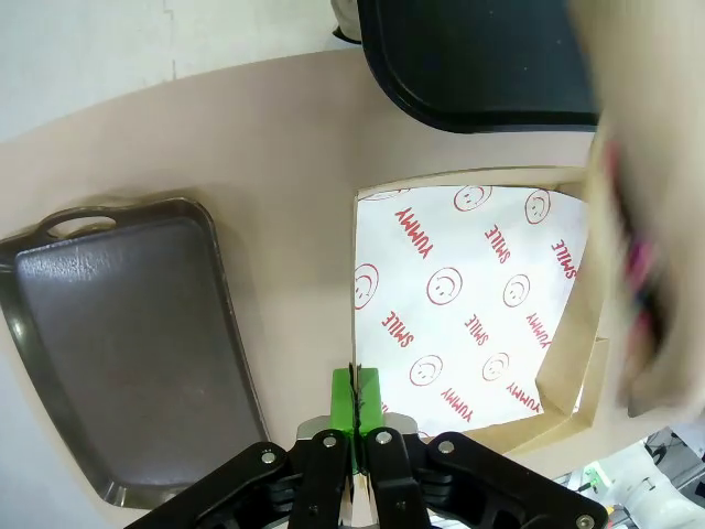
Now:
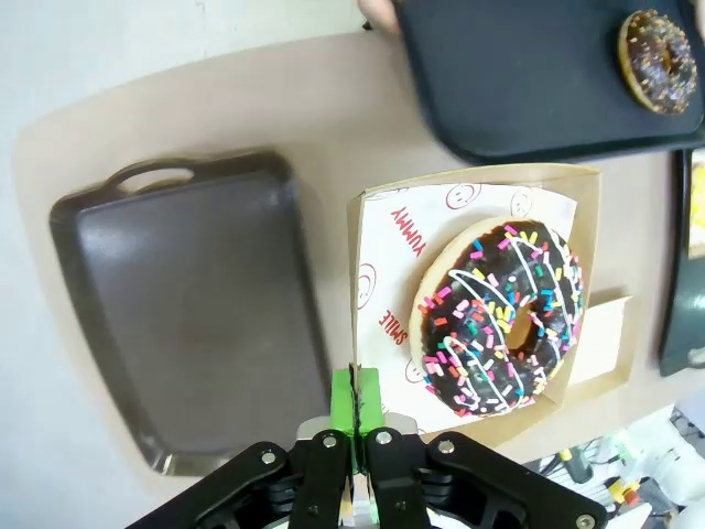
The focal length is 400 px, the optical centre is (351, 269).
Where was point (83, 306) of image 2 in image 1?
[27, 346]
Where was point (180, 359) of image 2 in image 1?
[119, 400]
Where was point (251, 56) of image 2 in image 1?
[171, 94]
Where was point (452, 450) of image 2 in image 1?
on the gripper
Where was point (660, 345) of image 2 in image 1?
[628, 386]
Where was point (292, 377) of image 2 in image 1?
[228, 422]
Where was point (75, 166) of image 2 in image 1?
[12, 208]
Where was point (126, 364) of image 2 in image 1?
[71, 401]
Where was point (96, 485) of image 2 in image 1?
[59, 508]
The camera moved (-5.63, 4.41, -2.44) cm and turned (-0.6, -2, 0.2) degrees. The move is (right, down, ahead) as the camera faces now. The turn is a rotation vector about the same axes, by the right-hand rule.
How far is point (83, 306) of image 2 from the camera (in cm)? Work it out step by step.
Same point in image 1: (27, 346)
Lens distortion: too large to triangulate
Depth ≈ 39.4 cm
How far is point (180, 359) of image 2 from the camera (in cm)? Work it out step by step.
Same point in image 1: (119, 400)
Lens distortion: too large to triangulate
Depth ≈ 43.2 cm
